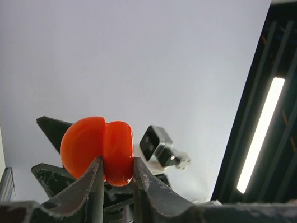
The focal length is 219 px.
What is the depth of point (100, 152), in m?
0.146
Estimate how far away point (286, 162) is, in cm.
197.4
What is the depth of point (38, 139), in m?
0.731
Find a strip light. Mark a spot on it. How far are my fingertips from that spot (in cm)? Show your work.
Where the fingertips would meet: at (118, 160), depth ≈ 14.9 cm
Strip light: at (260, 136), depth ≈ 211.0 cm
Ahead = object depth - fingertip depth = 211.0 - 14.9 = 196.1 cm
Right of the fingertips ≈ 134.7 cm
Down from the fingertips ≈ 1.5 cm
Straight-line distance = sqrt(ahead^2 + right^2 + down^2) = sqrt(196.1^2 + 134.7^2 + 1.5^2) = 237.9 cm
